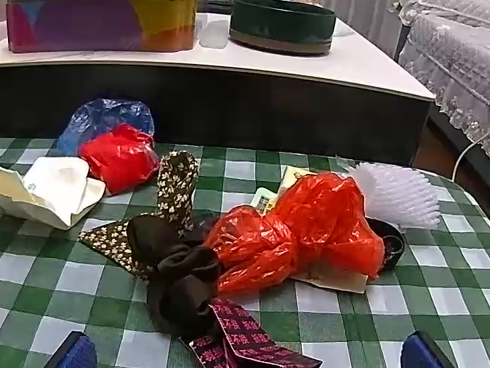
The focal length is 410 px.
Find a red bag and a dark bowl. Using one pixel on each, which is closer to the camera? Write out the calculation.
Red bag: pixel (122, 159), depth ≈ 37.2 cm
Dark bowl: pixel (262, 23), depth ≈ 46.2 cm
Depths: 37.2 < 46.2
Closer: red bag
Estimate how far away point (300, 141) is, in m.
0.464
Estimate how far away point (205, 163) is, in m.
0.433
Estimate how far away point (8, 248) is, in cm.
29.8
